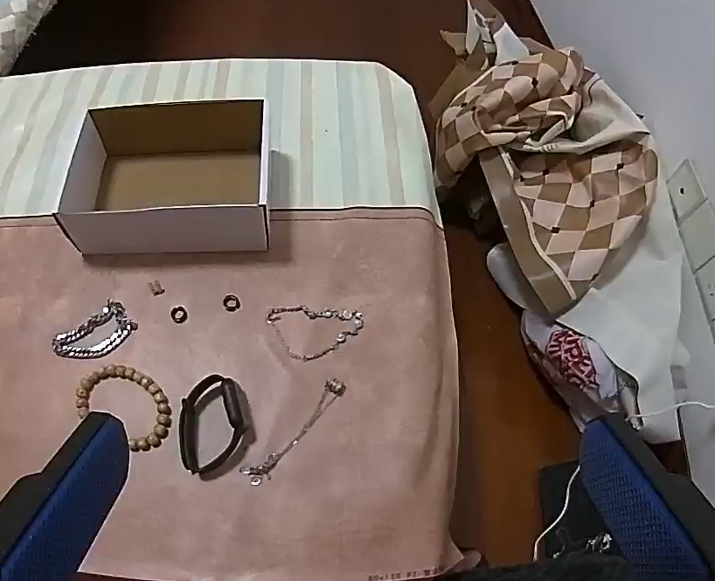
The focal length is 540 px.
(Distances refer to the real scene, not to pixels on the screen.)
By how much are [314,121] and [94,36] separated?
1084 millimetres

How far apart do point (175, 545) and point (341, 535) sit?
0.126m

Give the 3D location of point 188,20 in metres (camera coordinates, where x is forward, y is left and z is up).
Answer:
(1.273, 0.458, 0.723)

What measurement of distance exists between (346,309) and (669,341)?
0.569 m

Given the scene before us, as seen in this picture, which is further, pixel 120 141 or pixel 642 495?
pixel 120 141

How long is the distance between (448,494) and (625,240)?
0.564 m

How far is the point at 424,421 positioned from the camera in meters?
0.423

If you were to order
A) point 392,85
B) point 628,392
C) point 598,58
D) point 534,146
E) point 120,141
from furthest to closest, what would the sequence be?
point 598,58
point 534,146
point 628,392
point 392,85
point 120,141

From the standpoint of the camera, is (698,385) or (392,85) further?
(698,385)

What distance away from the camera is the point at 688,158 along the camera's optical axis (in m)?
0.774

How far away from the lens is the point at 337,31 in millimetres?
1293

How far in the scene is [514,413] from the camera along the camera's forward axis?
88.4cm

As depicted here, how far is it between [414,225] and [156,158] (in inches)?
10.53

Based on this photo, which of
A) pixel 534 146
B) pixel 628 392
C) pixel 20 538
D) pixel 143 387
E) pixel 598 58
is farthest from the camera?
pixel 598 58

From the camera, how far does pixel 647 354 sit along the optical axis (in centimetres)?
71.3

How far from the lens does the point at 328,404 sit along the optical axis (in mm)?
421

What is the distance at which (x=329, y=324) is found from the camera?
451mm

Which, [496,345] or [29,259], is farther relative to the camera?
[496,345]

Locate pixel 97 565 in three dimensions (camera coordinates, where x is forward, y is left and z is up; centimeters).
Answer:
(34.1, 19.9, -21.5)

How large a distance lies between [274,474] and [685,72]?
2.879ft

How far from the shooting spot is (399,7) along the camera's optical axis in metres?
1.365

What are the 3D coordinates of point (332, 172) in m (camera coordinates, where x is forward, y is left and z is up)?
(0.519, 0.024, 0.115)

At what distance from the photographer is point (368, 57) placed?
1255 millimetres
